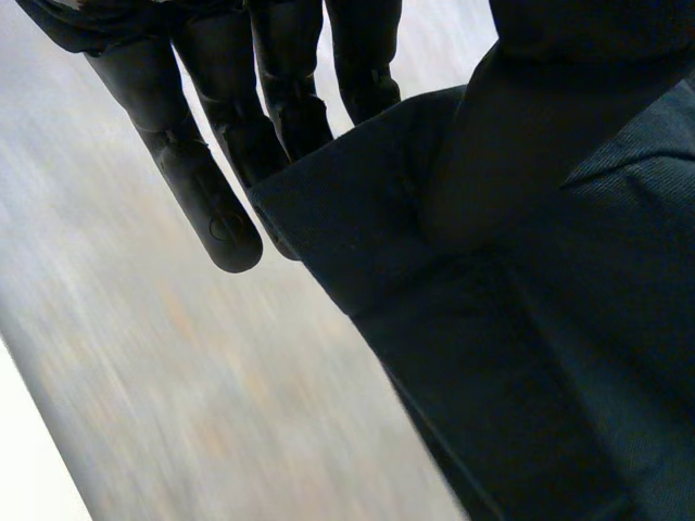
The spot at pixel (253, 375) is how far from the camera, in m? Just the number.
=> 0.631
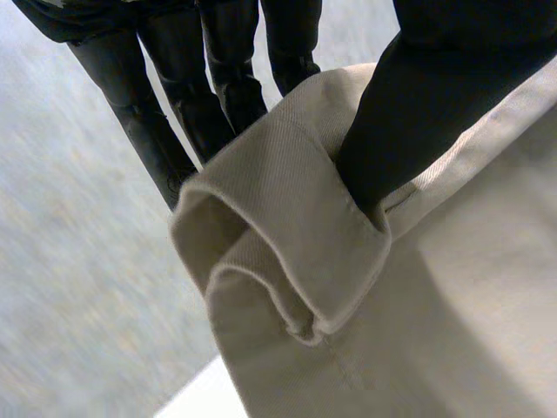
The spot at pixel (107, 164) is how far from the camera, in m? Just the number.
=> 0.620
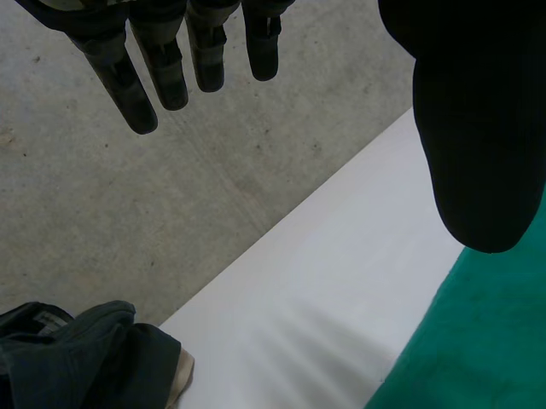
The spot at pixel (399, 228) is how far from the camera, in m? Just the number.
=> 0.386
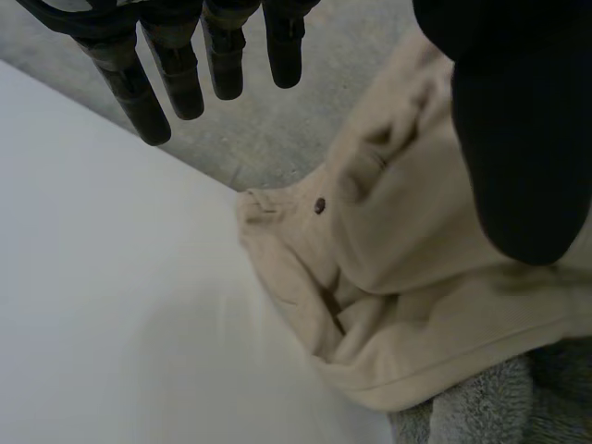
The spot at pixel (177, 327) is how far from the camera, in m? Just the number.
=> 0.320
